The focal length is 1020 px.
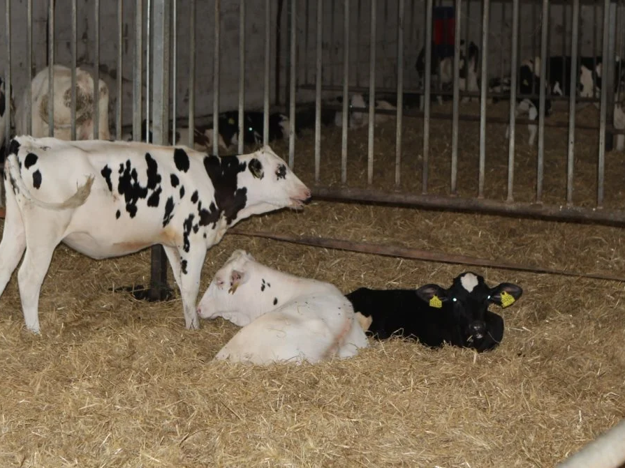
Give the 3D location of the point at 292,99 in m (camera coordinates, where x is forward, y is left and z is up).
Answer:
(6.70, 0.13, 0.88)

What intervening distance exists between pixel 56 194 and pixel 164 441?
212cm

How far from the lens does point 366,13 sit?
639 inches

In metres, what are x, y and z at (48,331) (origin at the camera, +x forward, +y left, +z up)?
(5.92, 1.53, -0.57)

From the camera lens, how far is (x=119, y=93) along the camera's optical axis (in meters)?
7.12

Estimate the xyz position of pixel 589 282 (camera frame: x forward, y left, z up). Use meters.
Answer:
(7.20, -1.95, -0.34)

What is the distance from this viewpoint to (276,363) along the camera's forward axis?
5211 millimetres

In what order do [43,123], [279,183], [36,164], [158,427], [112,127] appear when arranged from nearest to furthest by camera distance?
[158,427] → [36,164] → [279,183] → [43,123] → [112,127]

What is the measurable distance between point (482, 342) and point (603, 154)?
1373mm

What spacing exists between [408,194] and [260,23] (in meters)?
8.62

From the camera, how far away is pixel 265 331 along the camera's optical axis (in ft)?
17.6

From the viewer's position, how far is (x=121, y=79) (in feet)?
23.3

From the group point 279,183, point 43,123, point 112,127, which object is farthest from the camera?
point 112,127

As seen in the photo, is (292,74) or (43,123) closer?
(292,74)

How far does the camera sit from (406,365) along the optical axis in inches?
210

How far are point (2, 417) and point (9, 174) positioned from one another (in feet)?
6.31

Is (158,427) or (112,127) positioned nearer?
(158,427)

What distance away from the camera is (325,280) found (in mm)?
7434

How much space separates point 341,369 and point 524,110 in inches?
405

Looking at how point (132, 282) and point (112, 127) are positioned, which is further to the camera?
point (112, 127)

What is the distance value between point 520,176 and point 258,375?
6226 mm

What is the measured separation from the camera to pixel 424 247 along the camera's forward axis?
795 centimetres

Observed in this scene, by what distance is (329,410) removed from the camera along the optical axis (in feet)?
15.2
